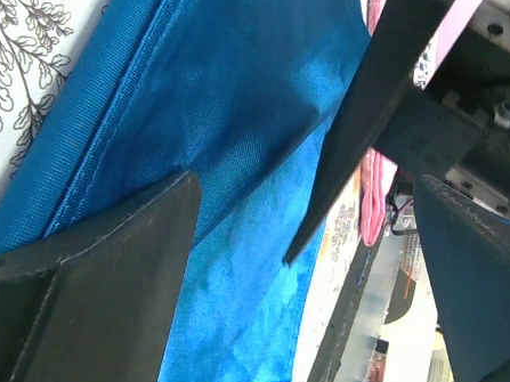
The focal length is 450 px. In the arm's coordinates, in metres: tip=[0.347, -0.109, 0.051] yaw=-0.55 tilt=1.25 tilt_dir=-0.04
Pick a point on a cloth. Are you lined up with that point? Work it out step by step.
Cloth: at (226, 48)
Where the gripper would land if it went straight down: (206, 164)
Gap right in the image ≈ 0.015 m
Gap up in the image ≈ 0.040 m
Image right, in the arm's axes = (cos(yaw), sin(yaw)) = (cos(-0.55), sin(-0.55)) = (0.853, -0.523)
Image up, in the arm's axes = (-sin(yaw), cos(yaw)) = (0.523, 0.853)
Move = gap right × image right + gap up × image up = 0.015 × (0.853, -0.523) + 0.040 × (0.523, 0.853) = (0.034, 0.026) m
Target = tip + move = (0.347, -0.109) + (0.034, 0.026) = (0.381, -0.083) m
Distance to move = √(0.034² + 0.026²) = 0.043 m
Lined up (within 0.02 m)? 0.043 ≥ 0.02, so no
